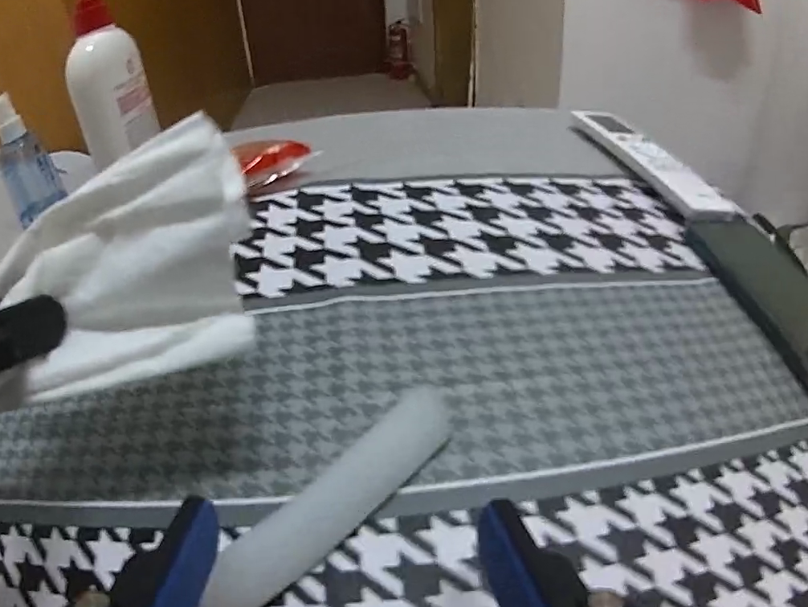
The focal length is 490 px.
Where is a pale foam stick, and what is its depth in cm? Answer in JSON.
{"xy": [276, 552], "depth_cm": 14.5}
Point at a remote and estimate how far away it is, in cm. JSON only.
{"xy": [687, 193], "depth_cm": 26.7}
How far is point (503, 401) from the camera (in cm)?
18.8
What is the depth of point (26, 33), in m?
0.888
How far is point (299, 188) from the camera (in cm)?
32.5
